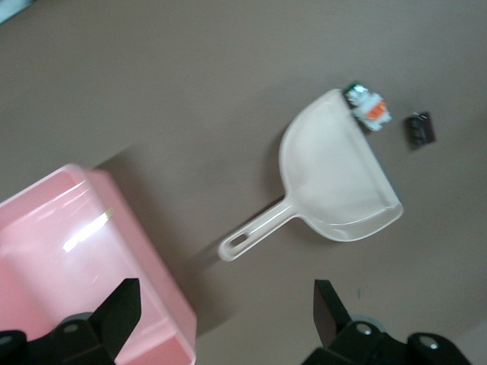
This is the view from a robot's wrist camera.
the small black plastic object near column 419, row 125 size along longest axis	52 mm
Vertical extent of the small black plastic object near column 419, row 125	20 mm
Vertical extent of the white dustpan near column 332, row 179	74 mm
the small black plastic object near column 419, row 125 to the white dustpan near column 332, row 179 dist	163 mm
